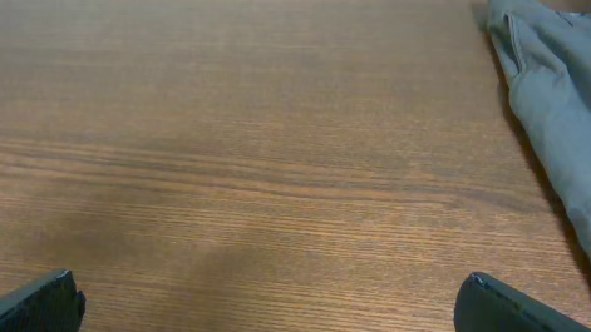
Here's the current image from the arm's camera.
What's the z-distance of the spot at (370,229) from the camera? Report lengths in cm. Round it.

26 centimetres.

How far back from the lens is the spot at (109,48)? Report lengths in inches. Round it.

15 inches.

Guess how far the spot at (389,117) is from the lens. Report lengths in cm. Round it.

33 centimetres.

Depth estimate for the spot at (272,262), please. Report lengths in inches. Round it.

10 inches.

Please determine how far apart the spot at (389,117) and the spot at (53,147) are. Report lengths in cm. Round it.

27 centimetres.

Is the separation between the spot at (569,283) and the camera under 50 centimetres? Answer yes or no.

Yes.

